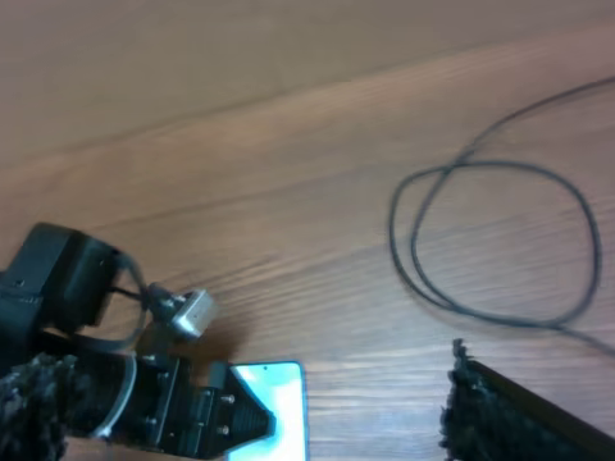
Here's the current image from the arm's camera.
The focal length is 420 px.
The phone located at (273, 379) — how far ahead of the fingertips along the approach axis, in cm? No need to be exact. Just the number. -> 24
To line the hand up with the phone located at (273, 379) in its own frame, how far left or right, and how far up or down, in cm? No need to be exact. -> 1 right; 23 down
